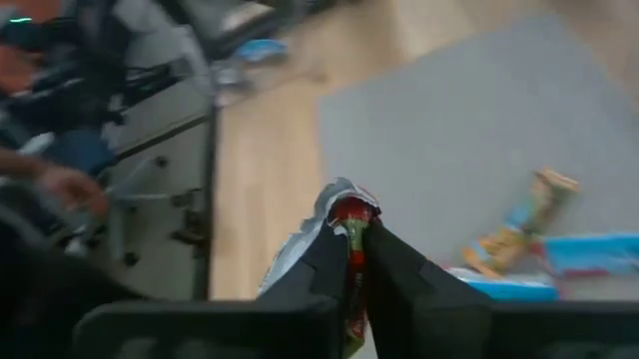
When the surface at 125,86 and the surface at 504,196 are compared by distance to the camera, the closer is the surface at 504,196.
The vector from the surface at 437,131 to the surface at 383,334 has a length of 38.8 centimeters.
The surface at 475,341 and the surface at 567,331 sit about 1.0 centimeters from each other.
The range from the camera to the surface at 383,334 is 7.8 centimeters.
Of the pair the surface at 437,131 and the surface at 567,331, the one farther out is the surface at 437,131.
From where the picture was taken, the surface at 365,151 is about 45.8 centimeters away.
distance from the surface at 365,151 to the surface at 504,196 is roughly 18.2 centimeters
